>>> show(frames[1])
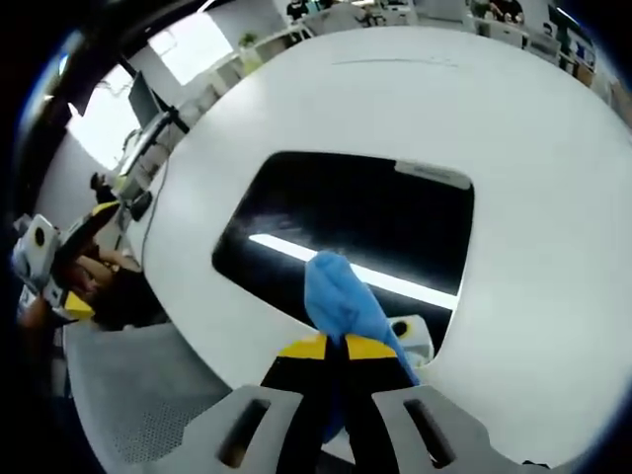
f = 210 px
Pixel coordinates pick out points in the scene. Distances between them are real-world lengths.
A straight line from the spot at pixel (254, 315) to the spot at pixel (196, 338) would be 9 cm long.
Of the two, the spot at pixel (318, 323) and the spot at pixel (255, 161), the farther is the spot at pixel (255, 161).
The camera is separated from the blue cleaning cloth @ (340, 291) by 12 cm.
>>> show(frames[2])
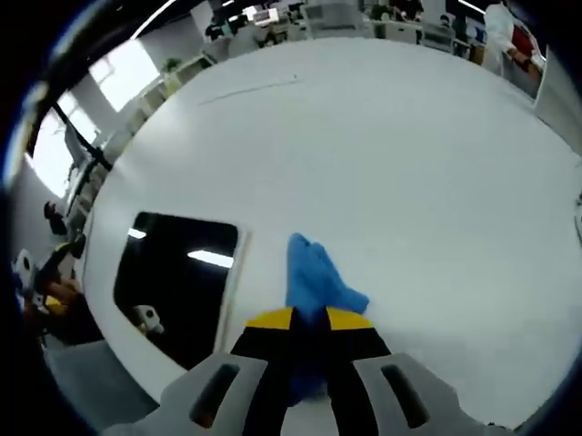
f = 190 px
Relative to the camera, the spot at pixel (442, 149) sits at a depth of 18 cm.
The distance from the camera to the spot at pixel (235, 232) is 17 cm.
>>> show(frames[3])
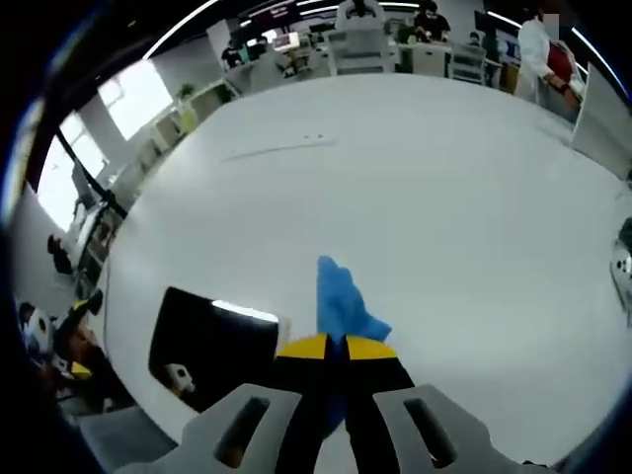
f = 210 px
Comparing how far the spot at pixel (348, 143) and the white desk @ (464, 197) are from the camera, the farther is the spot at pixel (348, 143).
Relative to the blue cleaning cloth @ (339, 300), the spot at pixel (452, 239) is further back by 11 cm.
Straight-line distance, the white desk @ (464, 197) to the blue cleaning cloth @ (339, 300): 26 cm.
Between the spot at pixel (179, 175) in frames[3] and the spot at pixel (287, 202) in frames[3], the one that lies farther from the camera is the spot at pixel (179, 175) in frames[3].
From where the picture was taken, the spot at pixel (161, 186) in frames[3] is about 51 cm away.
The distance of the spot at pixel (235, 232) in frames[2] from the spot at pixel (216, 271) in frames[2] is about 4 cm.
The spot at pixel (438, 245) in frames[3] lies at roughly 22 cm from the camera.
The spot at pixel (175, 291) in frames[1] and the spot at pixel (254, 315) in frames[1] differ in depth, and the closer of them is the spot at pixel (254, 315) in frames[1].
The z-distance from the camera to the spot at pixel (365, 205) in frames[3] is 28 cm.
